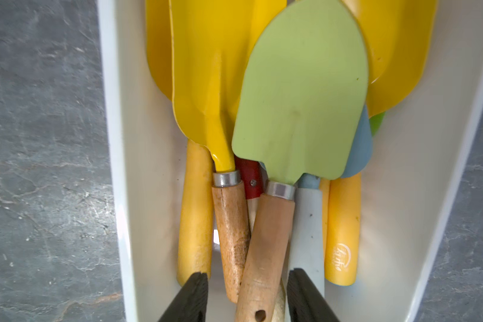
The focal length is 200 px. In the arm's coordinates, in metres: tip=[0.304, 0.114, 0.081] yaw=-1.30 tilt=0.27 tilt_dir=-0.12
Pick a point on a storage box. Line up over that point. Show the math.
Storage box: at (424, 139)
Spot straight below the gripper: (242, 243)
Error right in the picture ≈ 0.103 m
Error up in the picture ≈ 0.064 m
Picture right, in the arm's axes = (cos(yaw), sin(yaw)) = (cos(-1.30), sin(-1.30)) = (0.267, -0.964)
Picture up, in the arm's axes = (-sin(yaw), cos(yaw)) = (0.964, 0.267)
Move = error right × picture right + error up × picture up = 0.103 × (0.267, -0.964) + 0.064 × (0.964, 0.267) = (0.089, -0.082) m
New position = tip + move = (0.304, 0.114) + (0.089, -0.082) = (0.393, 0.032) m
Length of the move = √(0.089² + (-0.082)²) = 0.121 m
Lined up before moving (within 0.02 m)? 0.121 ≥ 0.02, so no
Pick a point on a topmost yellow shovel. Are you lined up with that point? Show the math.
Topmost yellow shovel: at (217, 27)
Spot straight below the gripper: (242, 243)
Error right in the picture ≈ -0.014 m
Error up in the picture ≈ 0.116 m
Picture right, in the arm's axes = (cos(yaw), sin(yaw)) = (cos(-1.30), sin(-1.30)) = (0.267, -0.964)
Picture up, in the arm's axes = (-sin(yaw), cos(yaw)) = (0.964, 0.267)
Move = error right × picture right + error up × picture up = -0.014 × (0.267, -0.964) + 0.116 × (0.964, 0.267) = (0.108, 0.044) m
New position = tip + move = (0.304, 0.114) + (0.108, 0.044) = (0.412, 0.158) m
Length of the move = √(0.108² + 0.044²) = 0.117 m
Lined up (within 0.02 m)? 0.117 ≥ 0.02, so no
